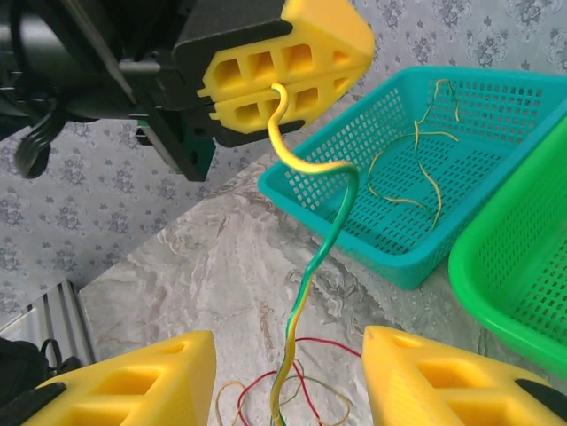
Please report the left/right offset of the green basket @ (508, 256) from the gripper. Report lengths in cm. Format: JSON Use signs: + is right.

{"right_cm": 22.6}

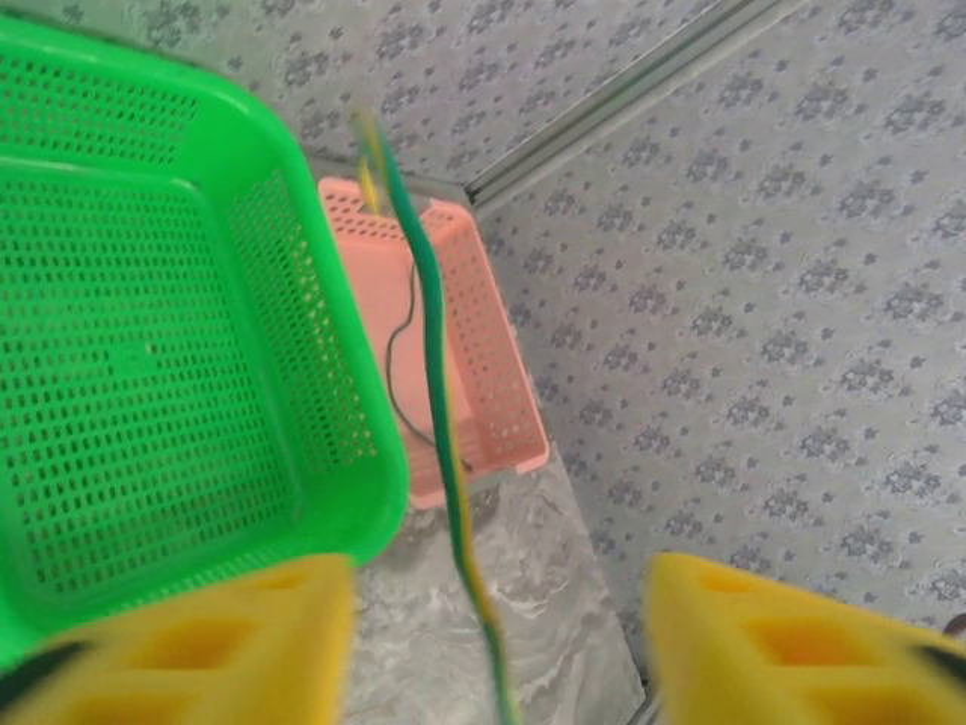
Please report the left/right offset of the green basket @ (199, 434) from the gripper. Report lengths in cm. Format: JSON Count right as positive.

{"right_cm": -22.1}

